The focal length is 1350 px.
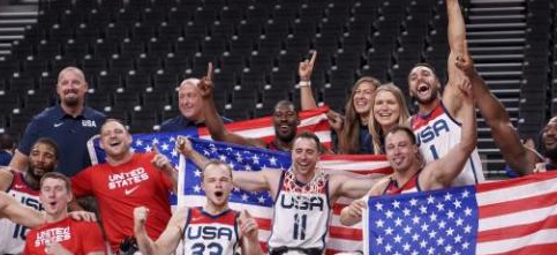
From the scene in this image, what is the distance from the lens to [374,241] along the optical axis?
738 centimetres

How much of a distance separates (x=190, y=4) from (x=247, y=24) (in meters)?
1.83

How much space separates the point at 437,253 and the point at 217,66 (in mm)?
13742

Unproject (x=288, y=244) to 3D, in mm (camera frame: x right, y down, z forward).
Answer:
(61, 683, 7915)

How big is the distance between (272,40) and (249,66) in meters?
1.07

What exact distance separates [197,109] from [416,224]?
85.8 inches

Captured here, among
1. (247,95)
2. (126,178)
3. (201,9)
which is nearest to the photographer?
(126,178)

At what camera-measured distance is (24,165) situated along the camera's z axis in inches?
352

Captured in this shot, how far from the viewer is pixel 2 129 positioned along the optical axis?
19.4m

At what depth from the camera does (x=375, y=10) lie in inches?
880

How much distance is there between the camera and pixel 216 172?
7751mm

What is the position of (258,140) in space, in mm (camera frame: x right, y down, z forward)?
(-138, 90, 9565)

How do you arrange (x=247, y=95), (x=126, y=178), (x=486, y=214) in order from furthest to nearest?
(x=247, y=95) → (x=126, y=178) → (x=486, y=214)

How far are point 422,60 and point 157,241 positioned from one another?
11803mm

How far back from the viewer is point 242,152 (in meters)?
8.56

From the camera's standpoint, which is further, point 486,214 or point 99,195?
point 99,195

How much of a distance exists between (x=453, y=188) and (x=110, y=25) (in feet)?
53.1

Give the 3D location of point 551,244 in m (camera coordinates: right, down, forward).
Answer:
(1.43, 0.61, 7.03)

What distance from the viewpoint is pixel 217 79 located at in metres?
19.9

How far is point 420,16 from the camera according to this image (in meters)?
21.7

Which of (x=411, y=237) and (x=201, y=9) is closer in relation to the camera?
(x=411, y=237)

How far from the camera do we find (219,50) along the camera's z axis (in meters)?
21.4

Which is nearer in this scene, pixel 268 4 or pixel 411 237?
pixel 411 237
